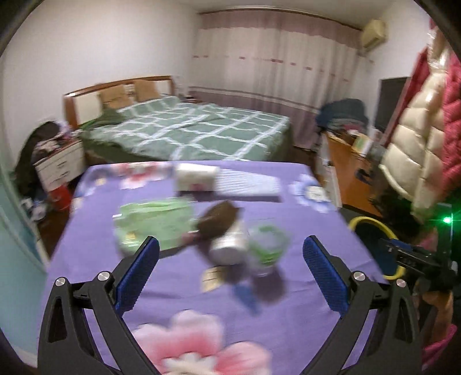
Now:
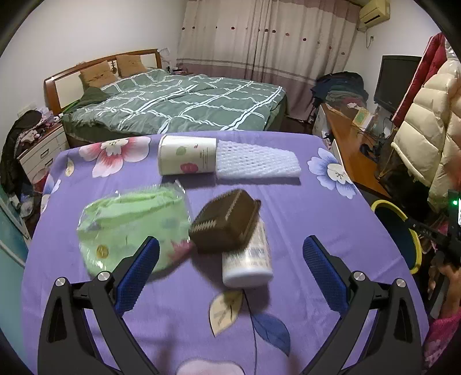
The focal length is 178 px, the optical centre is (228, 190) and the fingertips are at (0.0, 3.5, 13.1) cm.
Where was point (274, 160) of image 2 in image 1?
[259, 184]
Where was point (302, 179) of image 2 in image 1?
[282, 198]
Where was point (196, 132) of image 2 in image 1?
[203, 161]
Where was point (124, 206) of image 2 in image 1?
[150, 209]
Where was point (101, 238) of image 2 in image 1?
[134, 226]
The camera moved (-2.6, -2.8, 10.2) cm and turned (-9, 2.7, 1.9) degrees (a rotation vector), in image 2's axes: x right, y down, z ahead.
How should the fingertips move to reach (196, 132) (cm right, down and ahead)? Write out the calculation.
In image 1: (203, 161)
Lens distortion: small
Without the rotation = (203, 161) rotated by (9, -2.7, -1.9) degrees = (192, 132)
Parallax in x = 192 - 196 = -4 px, too small to triangulate
Estimated depth ≈ 33.9 cm
Right of the camera ≈ -6.5 cm
Down from the camera ≈ -11.5 cm
Offset = (right, down, depth) - fingertips = (-6.5, -11.5, 33.9) - (0.0, 3.5, 13.1) = (-6.5, -15.0, 20.8) cm
Between the fingers? no
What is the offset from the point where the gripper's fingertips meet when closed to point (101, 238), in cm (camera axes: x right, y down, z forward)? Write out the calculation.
In image 1: (134, 226)
Lens distortion: too large to triangulate
Estimated depth ≈ 15.3 cm
Right of the camera ≈ -14.0 cm
Down from the camera ≈ 5.4 cm
Offset = (right, down, depth) - fingertips = (-14.0, 5.4, 15.3) - (0.0, 3.5, 13.1) = (-14.0, 1.9, 2.2) cm
Between the fingers? no
